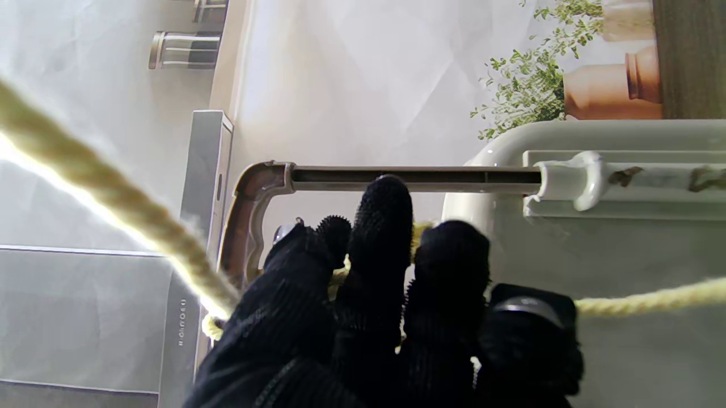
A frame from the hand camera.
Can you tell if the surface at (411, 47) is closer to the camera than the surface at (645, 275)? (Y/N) N
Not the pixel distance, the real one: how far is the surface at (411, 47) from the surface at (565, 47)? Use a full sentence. The vector from the surface at (411, 47) to the surface at (565, 47) has a length of 7.7 in.
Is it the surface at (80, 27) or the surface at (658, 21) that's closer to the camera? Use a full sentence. In the comparison between the surface at (80, 27) and the surface at (658, 21), the closer to the camera is the surface at (658, 21).
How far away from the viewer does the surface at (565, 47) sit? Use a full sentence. Relative to the camera, the surface at (565, 47) sits at a depth of 15.4 in.
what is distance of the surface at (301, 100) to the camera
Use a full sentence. The scene depth at the surface at (301, 100) is 16.5 in.
